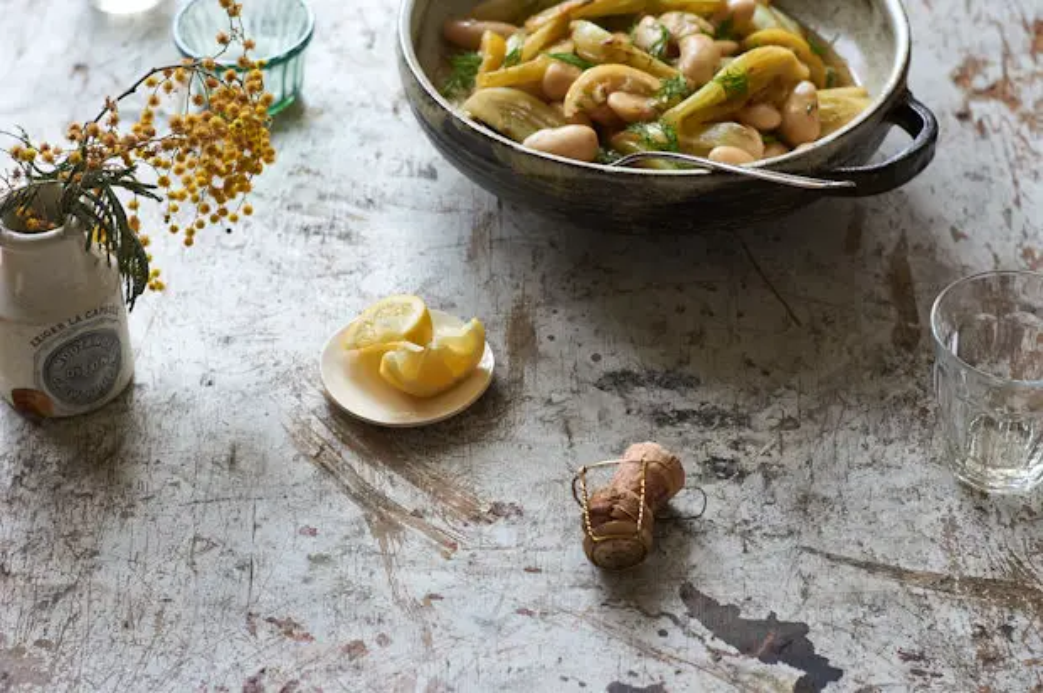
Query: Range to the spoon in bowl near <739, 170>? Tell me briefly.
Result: It's 902mm away.
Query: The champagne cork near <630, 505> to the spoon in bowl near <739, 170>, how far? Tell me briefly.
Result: Around 162mm, point to point.
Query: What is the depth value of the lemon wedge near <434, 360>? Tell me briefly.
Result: The depth is 890mm.
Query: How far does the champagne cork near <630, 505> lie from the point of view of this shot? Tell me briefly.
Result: The camera is 836mm from the champagne cork near <630, 505>.
